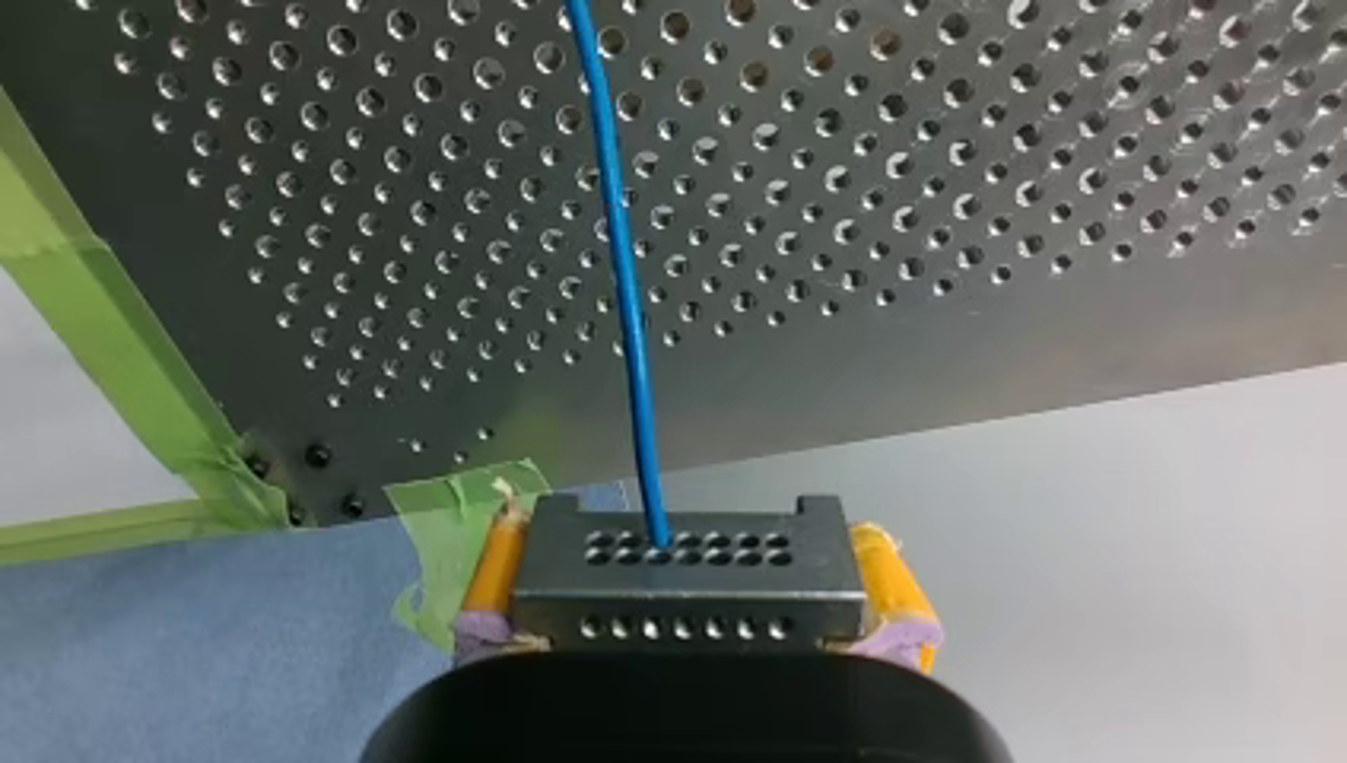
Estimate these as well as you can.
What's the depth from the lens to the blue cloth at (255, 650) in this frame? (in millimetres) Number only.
572
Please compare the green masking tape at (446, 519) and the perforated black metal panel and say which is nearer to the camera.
perforated black metal panel
